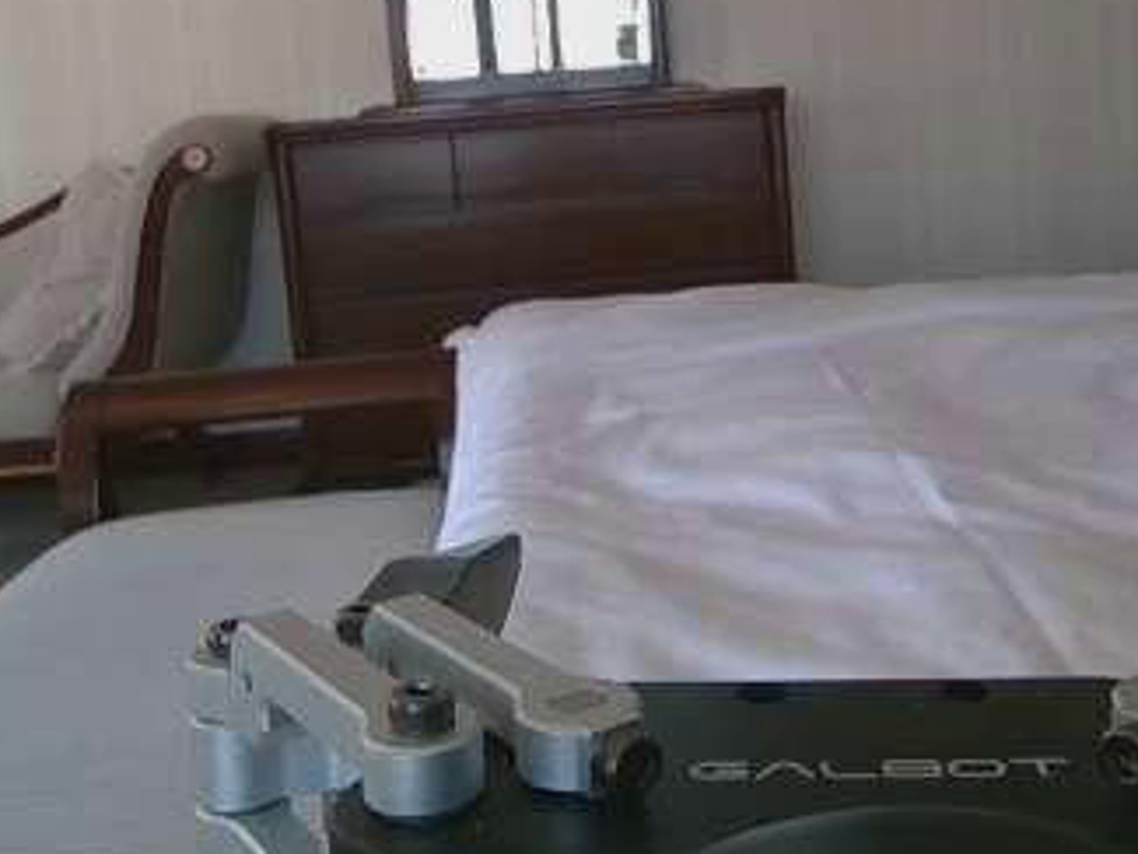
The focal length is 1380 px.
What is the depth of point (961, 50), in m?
3.706
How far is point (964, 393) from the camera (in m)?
1.070
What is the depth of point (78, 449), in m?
1.579
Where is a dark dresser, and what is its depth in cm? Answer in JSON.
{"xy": [432, 211], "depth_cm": 308.6}
